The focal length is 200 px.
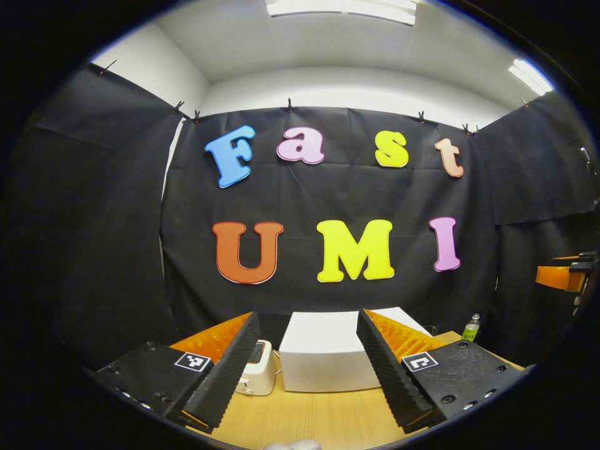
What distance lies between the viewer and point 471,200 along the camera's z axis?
0.767m

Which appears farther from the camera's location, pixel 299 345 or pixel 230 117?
pixel 230 117

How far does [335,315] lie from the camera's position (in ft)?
1.945

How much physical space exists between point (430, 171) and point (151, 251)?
1381 millimetres

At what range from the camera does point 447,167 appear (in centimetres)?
82.7

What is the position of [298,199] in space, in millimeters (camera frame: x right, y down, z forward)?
(-7, -128, 861)

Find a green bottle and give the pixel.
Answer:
[470, 328]

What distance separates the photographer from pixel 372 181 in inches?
34.01

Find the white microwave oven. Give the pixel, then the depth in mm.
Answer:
[321, 359], 361 mm

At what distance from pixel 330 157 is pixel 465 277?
0.973 m

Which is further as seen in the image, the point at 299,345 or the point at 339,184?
the point at 339,184

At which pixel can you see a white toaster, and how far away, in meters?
(257, 369), 0.377 meters

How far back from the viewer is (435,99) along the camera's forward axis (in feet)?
3.067

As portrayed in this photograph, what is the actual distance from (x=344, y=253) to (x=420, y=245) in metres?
0.370

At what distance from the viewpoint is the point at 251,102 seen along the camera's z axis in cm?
98.5

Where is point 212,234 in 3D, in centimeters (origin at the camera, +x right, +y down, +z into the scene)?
(-37.8, 4.6, 80.0)

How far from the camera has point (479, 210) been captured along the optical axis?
2.414 ft

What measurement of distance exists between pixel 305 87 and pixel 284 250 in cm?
112.5

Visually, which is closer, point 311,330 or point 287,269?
point 311,330

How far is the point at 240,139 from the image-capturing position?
882 millimetres
